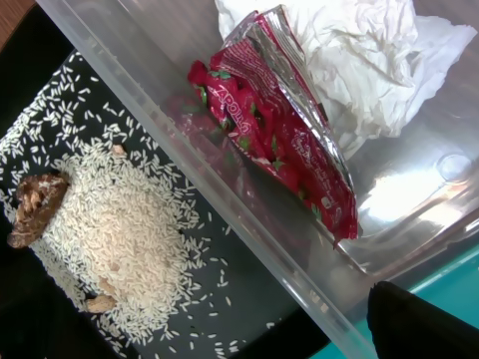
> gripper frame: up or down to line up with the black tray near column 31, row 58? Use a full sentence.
In the gripper frame, pointing straight at the black tray near column 31, row 58 requires the gripper to move up.
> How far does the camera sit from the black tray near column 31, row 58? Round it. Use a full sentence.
The black tray has a depth from the camera of 0.23 meters.
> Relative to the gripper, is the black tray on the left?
yes
